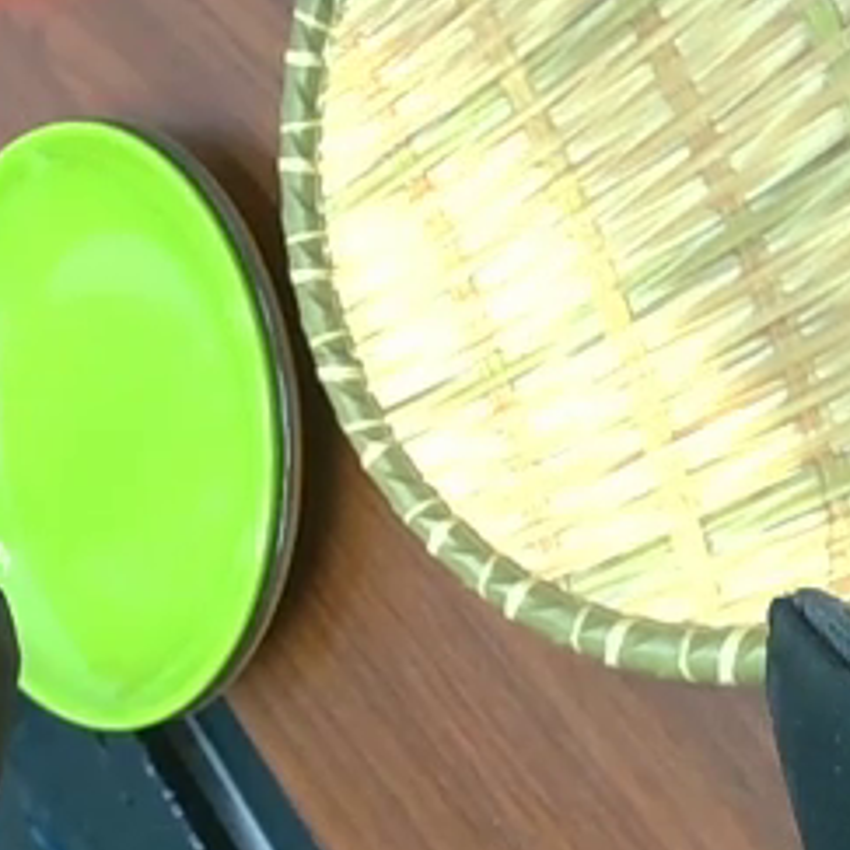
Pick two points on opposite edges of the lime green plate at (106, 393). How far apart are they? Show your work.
Physical span ≈ 14.9 cm
Opposite edges: (104, 127), (104, 729)
Span in the image = 729 − 127 = 602 px
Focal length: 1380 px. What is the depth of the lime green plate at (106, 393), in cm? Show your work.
Depth = focal length × physical span ÷ span in the image = 1380 × 14.9 ÷ 602 = 34.2 cm
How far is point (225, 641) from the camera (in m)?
0.315
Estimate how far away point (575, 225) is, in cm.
24.4
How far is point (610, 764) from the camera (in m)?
0.268
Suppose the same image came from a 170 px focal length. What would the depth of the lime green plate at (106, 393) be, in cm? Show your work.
Depth = focal length × physical span ÷ span in the image = 170 × 14.9 ÷ 602 = 4.2 cm
